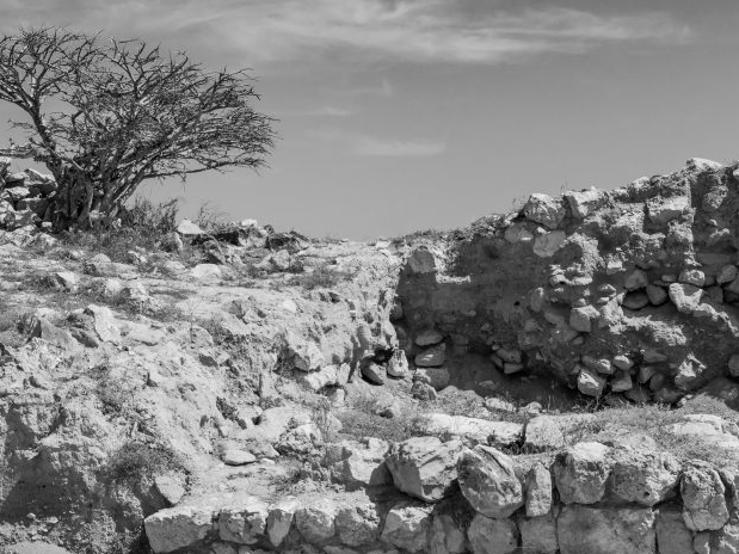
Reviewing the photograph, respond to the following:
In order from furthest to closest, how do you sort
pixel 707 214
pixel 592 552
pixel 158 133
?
pixel 158 133 > pixel 707 214 > pixel 592 552

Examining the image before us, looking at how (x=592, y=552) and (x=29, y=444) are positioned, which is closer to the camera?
(x=592, y=552)

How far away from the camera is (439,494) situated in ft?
19.2

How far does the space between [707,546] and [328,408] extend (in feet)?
12.9

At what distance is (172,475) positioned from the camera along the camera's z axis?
21.5 ft

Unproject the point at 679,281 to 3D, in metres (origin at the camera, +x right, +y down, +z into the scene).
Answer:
(3.55, 0.04, 10.83)

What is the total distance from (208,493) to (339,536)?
1.14 metres

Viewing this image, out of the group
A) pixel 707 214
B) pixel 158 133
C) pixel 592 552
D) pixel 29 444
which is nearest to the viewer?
pixel 592 552

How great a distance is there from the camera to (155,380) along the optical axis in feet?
23.7

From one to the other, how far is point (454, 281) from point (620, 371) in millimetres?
2192

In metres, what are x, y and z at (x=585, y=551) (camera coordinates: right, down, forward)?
(1.27, 1.62, 5.63)

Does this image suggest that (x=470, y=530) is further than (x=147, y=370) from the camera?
No

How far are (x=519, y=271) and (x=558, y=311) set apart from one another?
66 centimetres

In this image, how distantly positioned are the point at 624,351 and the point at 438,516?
5.61 metres

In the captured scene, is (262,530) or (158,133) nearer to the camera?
(262,530)

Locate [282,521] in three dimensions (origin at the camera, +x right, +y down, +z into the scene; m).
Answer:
(-0.56, 1.55, 5.95)

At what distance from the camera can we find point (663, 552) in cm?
558

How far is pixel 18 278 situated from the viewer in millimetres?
9662

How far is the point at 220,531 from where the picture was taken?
6072 millimetres

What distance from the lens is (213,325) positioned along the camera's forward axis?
8.57 meters

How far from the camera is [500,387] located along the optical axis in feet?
36.5

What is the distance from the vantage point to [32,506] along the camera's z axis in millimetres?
6541

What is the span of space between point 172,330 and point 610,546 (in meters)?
4.29
